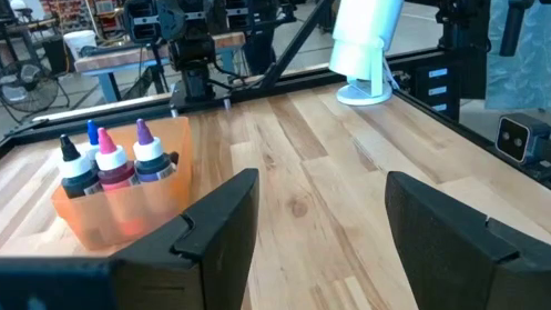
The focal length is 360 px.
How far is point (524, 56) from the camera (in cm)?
263.2
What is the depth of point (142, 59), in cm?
168.4
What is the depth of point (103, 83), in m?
1.69
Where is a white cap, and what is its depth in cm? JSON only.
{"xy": [112, 160], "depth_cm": 35.2}
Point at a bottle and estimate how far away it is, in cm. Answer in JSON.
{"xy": [80, 183], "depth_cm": 35.1}
